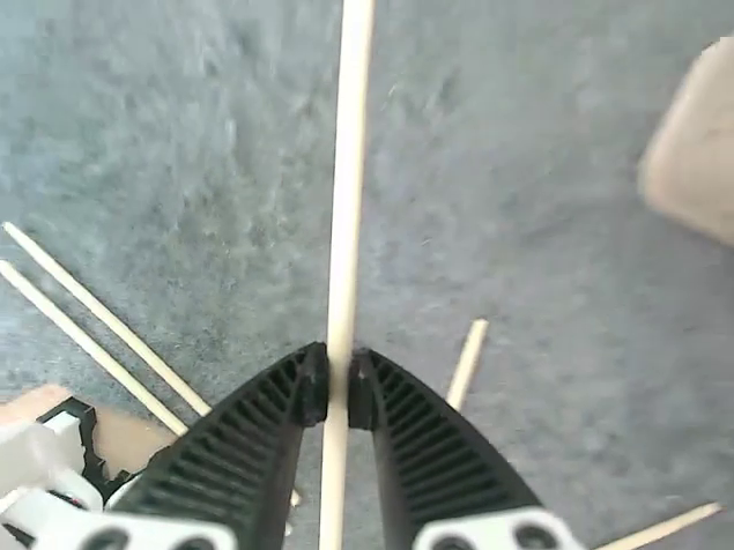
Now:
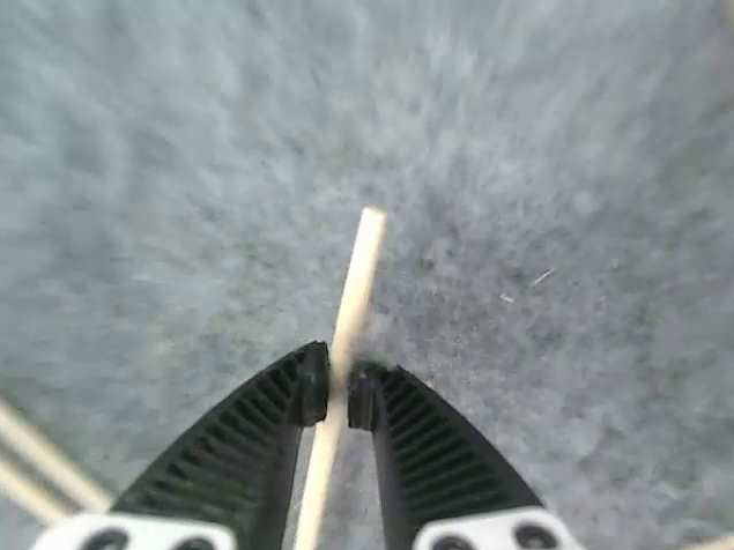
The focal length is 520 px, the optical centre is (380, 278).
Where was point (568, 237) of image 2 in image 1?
[570, 322]
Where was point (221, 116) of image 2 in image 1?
[376, 270]
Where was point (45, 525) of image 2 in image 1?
hidden
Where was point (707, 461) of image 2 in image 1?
[679, 457]
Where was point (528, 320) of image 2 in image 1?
[553, 371]
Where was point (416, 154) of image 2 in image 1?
[480, 282]
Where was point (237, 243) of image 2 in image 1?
[383, 335]
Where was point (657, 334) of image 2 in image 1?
[631, 376]
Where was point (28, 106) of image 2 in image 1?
[276, 271]
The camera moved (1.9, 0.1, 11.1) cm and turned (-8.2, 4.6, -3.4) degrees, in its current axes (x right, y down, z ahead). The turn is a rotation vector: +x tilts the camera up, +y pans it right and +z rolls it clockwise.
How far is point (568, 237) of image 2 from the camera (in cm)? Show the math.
Same point in image 1: (570, 322)
Lens distortion: small
Corrected for the turn = (570, 322) rotated by (8.2, -4.6, 3.4) degrees = (523, 257)
Parallax in x = 523 − 568 = -45 px
Pixels from centre = 523 − 380 = 143 px
Depth = (focal length × move right − pixels from centre × move ahead) / parallax = (520 × 1.9 − 143 × 11.1) / (-45) = (988 − 1587.3) / (-45) = -599.3 / (-45) = 13.3 cm
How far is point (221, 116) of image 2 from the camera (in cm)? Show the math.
Same point in image 1: (376, 270)
Lens distortion: small
Corrected for the turn = (376, 270) rotated by (8.2, -4.6, 3.4) degrees = (336, 193)
Parallax in x = 336 − 221 = 115 px
Pixels from centre = 336 − 380 = -44 px
Depth = (focal length × move right − pixels from centre × move ahead) / parallax = (520 × 1.9 − (-44) × 11.1) / 115 = (988 − (-488.4)) / 115 = 1476.4 / 115 = 12.8 cm
